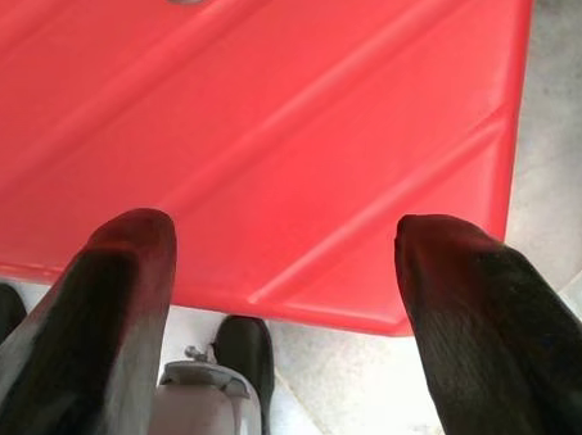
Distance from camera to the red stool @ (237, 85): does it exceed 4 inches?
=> yes
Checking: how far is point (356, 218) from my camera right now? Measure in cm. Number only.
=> 19.1
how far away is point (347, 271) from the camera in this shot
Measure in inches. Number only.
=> 7.6
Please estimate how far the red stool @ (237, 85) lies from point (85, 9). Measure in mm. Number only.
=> 66
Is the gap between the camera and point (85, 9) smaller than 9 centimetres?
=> no
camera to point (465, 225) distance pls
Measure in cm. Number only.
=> 9.2
